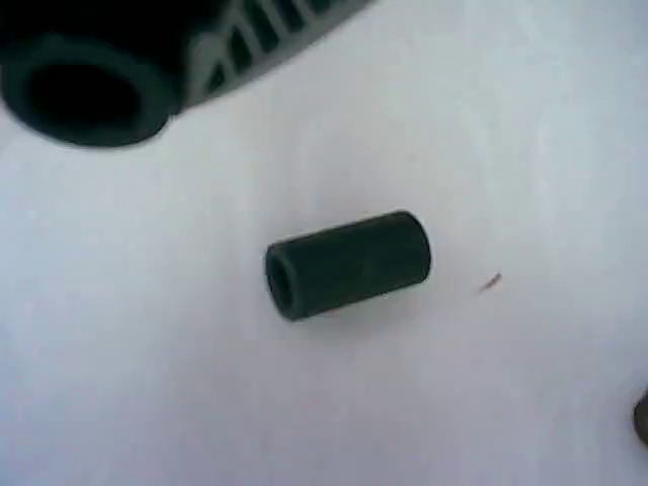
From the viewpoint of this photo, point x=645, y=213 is 8.2 in away.
